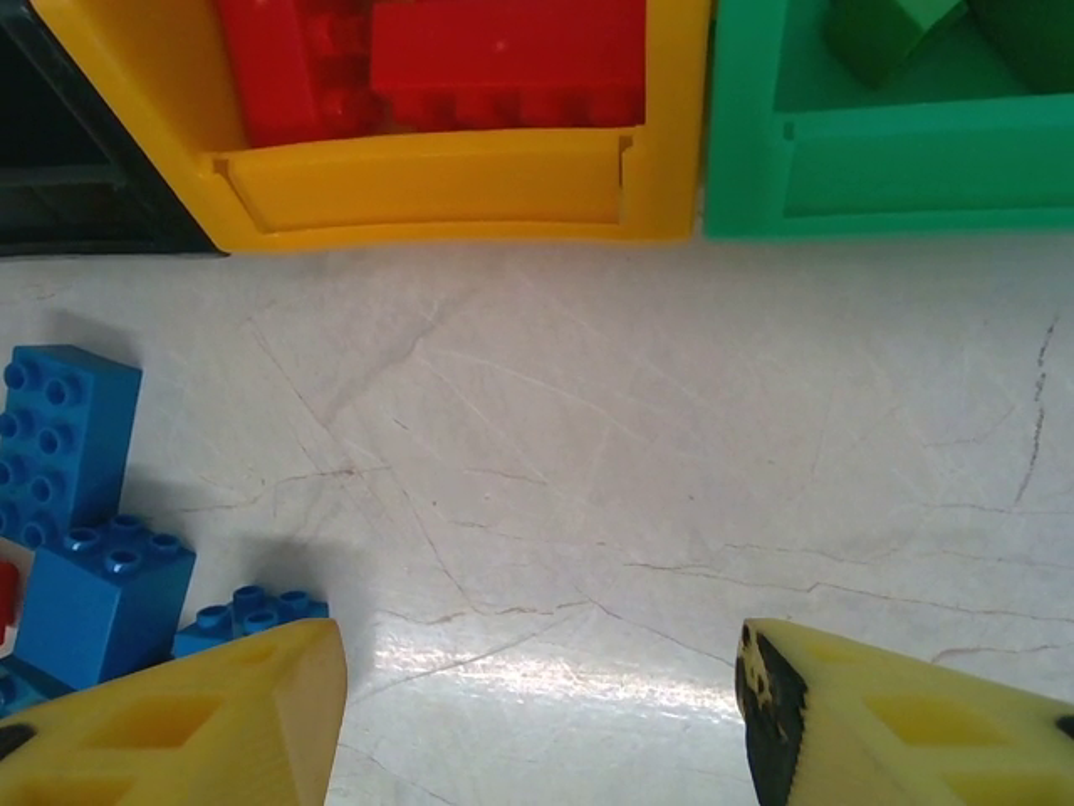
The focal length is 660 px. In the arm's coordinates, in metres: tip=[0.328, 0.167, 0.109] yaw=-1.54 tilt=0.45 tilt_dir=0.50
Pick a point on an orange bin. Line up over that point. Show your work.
Orange bin: pixel (455, 187)
Spot straight below the gripper: (610, 508)
Error right in the image ≈ -0.030 m
Error up in the image ≈ 0.080 m
Image right, in the arm's axes = (cos(yaw), sin(yaw)) = (cos(-1.54), sin(-1.54)) = (0.031, -1.000)
Image up, in the arm's axes = (-sin(yaw), cos(yaw)) = (1.000, 0.031)
Move = error right × image right + error up × image up = -0.030 × (0.031, -1.000) + 0.080 × (1.000, 0.031) = (0.079, 0.032) m
New position = tip + move = (0.328, 0.167) + (0.079, 0.032) = (0.407, 0.199) m
Distance to move = √(0.079² + 0.032²) = 0.085 m
Lined up to begin with (within 0.02 m)? 0.085 ≥ 0.02, so no
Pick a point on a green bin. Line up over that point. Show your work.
Green bin: pixel (890, 168)
Spot straight below the gripper: (610, 508)
Error right in the image ≈ 0.058 m
Error up in the image ≈ 0.077 m
Image right, in the arm's axes = (cos(yaw), sin(yaw)) = (cos(-1.54), sin(-1.54)) = (0.031, -1.000)
Image up, in the arm's axes = (-sin(yaw), cos(yaw)) = (1.000, 0.031)
Move = error right × image right + error up × image up = 0.058 × (0.031, -1.000) + 0.077 × (1.000, 0.031) = (0.079, -0.056) m
New position = tip + move = (0.328, 0.167) + (0.079, -0.056) = (0.407, 0.111) m
Distance to move = √(0.079² + (-0.056)²) = 0.097 m
Lined up to begin with (within 0.02 m)? 0.097 ≥ 0.02, so no
